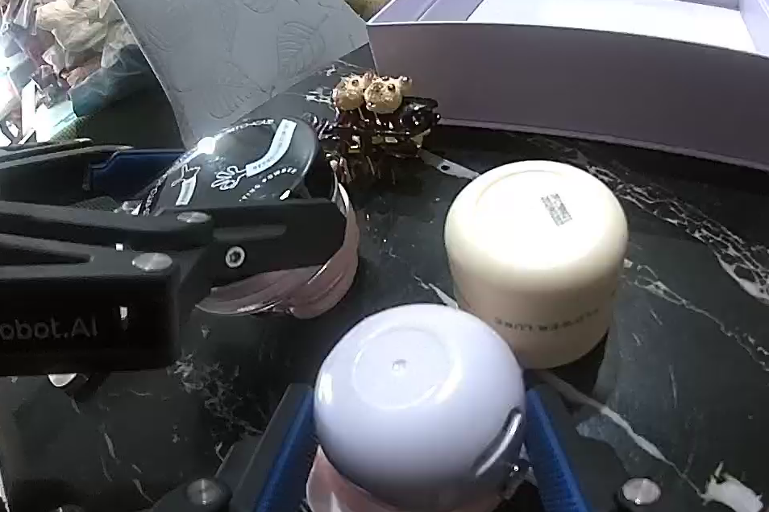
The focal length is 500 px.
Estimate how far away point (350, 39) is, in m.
0.894
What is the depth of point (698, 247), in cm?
17.5
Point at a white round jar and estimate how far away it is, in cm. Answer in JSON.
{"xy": [420, 405], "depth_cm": 9.8}
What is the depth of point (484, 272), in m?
0.131
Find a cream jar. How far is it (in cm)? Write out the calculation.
Pixel: (538, 249)
Edge pixels: (445, 246), (617, 279)
Size in the image = sqrt((617 - 445)^2 + (279 - 246)^2) = 175 px
True size: about 4.9 cm
Distance = focal length * true size / size in the image = 500 * 4.9 / 175 = 14.0 cm
